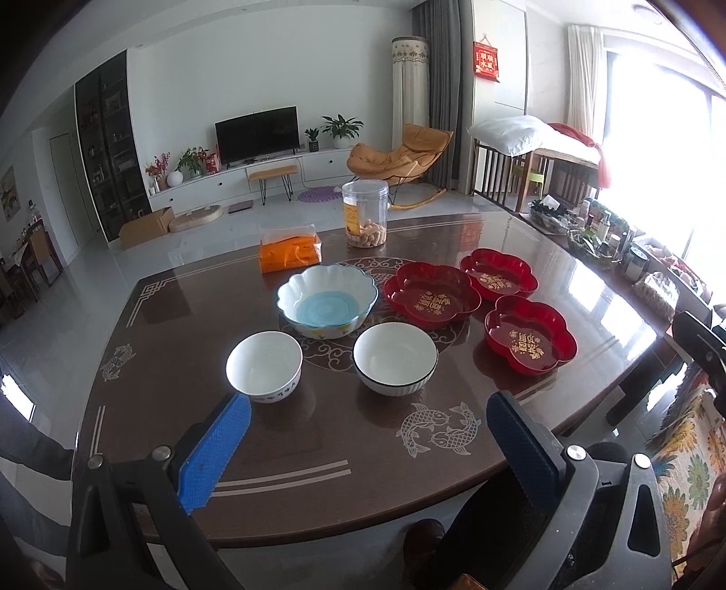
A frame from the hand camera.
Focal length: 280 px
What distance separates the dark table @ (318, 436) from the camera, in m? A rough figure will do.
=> 0.34
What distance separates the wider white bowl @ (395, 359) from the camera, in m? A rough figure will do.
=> 0.40
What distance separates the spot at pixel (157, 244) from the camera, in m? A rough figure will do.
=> 2.10
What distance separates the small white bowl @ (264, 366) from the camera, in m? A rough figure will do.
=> 0.39
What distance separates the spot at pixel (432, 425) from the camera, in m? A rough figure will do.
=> 0.34
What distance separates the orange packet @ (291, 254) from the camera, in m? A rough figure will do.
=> 0.62
